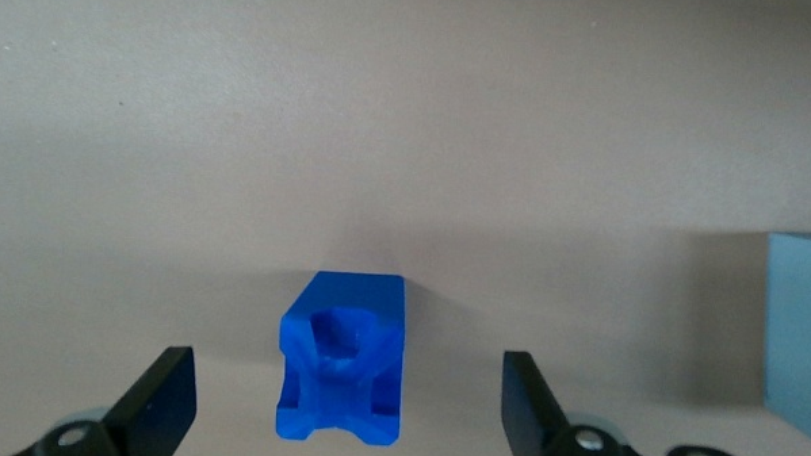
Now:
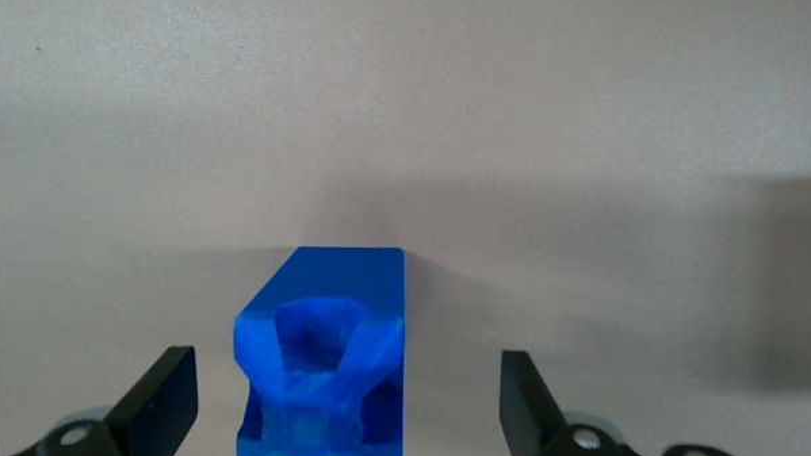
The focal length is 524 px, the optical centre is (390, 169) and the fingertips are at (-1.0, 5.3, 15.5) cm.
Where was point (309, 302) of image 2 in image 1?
[333, 310]
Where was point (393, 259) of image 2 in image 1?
[396, 283]
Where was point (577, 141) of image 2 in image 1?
[545, 195]
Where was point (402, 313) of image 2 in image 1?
[403, 324]
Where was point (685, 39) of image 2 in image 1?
[632, 120]
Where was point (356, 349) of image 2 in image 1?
[370, 344]
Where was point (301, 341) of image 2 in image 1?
[327, 338]
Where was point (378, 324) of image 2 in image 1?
[386, 327]
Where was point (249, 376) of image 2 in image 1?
[289, 361]
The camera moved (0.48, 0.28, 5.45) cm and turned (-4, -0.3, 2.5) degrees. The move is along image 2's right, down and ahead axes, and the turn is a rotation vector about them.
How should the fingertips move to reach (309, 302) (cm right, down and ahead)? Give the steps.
Match in image 1: (333, 310)
Lens distortion: small
Corrected for the turn = (333, 310) rotated by (4, 0.3, -2.5) degrees = (342, 274)
Disparity in x = 342 − 309 = 33 px
Pixels from centre = 342 − 390 = -48 px
Depth = (focal length × move right − pixels from centre × move ahead) / disparity = (524 × 0.48 − (-48) × 5.45) / 33 = (251.52 − (-261.6)) / 33 = 513.12 / 33 = 15.5 cm
Right of the camera = (x − centre x) × depth / focal length = (309 − 390) × 15.5 / 524 = -2.4 cm
Down from the camera = (y − centre y) × depth / focal length = (302 − 169) × 15.5 / 524 = 3.9 cm
From the fingertips = (right, down, depth) − fingertips = (-2.4, 3.9, 15.5) − (-1.0, 5.3, 15.5) = (-1.4, -1.4, 0.0) cm
Between the fingers? maybe
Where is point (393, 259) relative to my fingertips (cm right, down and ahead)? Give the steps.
Match in image 1: (396, 283)
Lens distortion: small
Corrected for the turn = (396, 283) rotated by (4, 0.3, -2.5) degrees = (403, 245)
Disparity in y = 245 − 259 = -14 px
Pixels from centre = 245 − 169 = 76 px
Depth = (focal length × move down − pixels from centre × move ahead) / disparity = (524 × 0.28 − 76 × 5.45) / (-14) = (146.72 − 414.2) / (-14) = -267.48 / (-14) = 19.1 cm
Right of the camera = (x − centre x) × depth / focal length = (393 − 390) × 19.1 / 524 = 0.1 cm
Down from the camera = (y − centre y) × depth / focal length = (259 − 169) × 19.1 / 524 = 3.3 cm
From the fingertips = (right, down, depth) − fingertips = (0.1, 3.3, 19.1) − (-1.0, 5.3, 15.5) = (1.1, -2.0, 3.6) cm
Between the fingers? no
